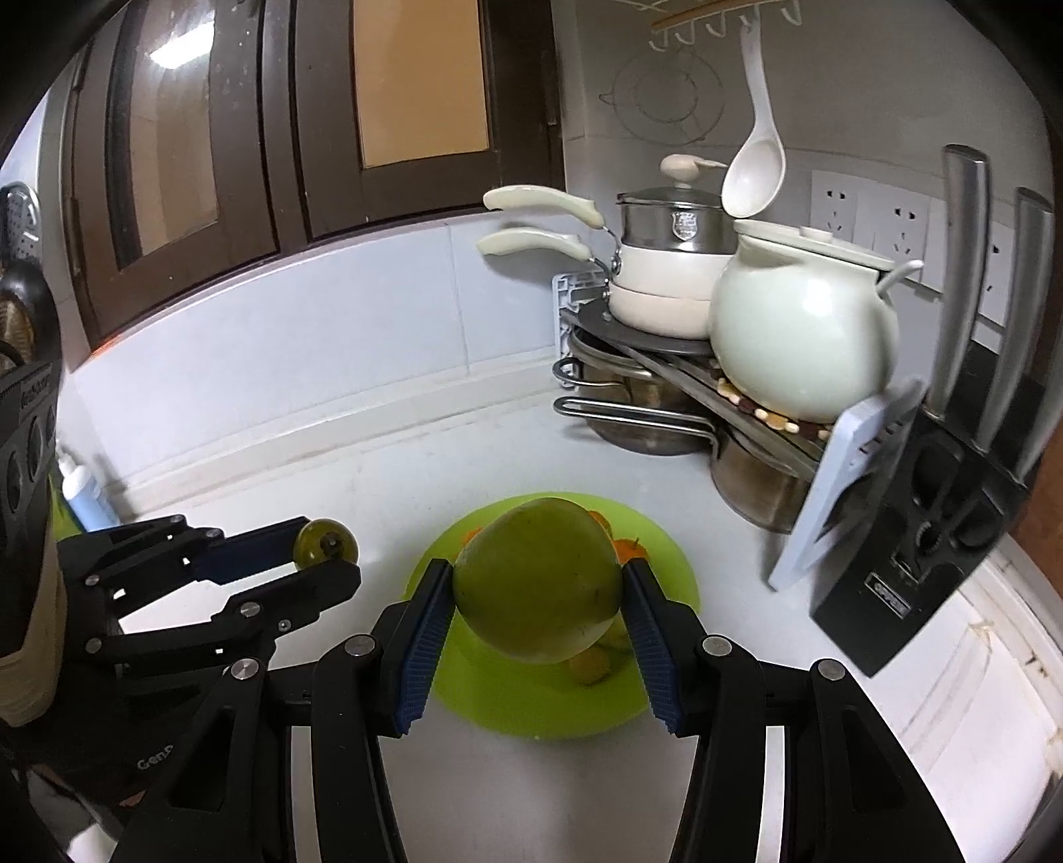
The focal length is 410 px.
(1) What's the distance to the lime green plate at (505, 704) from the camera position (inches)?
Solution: 8.9
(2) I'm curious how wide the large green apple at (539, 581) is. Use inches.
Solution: 1.9
